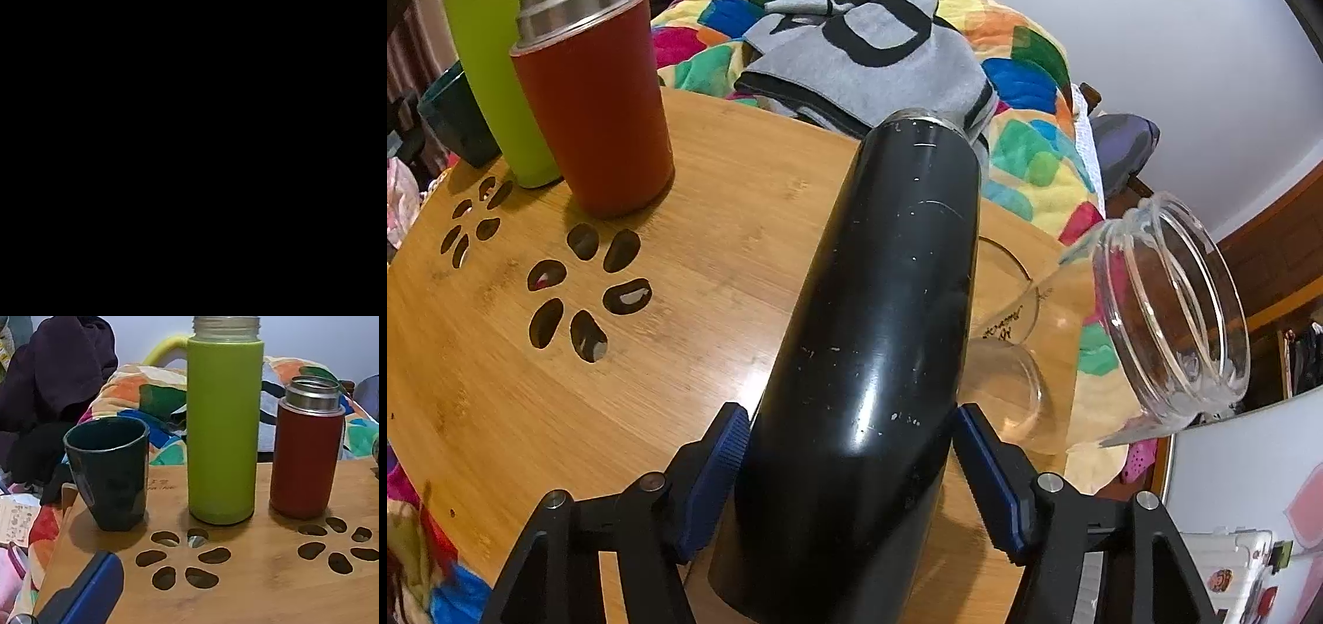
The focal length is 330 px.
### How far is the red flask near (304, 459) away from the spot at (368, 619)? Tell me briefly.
Going straight from the red flask near (304, 459) to the spot at (368, 619) covers 14.5cm.

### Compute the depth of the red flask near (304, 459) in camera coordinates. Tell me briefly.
Seen from the camera, the red flask near (304, 459) lies at a depth of 26.7cm.

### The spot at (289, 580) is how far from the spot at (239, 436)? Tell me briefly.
The distance of the spot at (239, 436) from the spot at (289, 580) is about 12.2cm.

